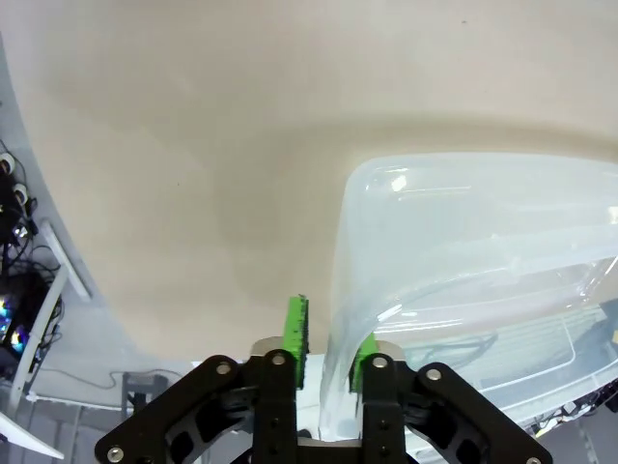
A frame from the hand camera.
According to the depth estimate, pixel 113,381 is 215 cm from the camera.
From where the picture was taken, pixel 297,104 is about 16 cm away.
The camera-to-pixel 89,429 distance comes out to 237 cm.
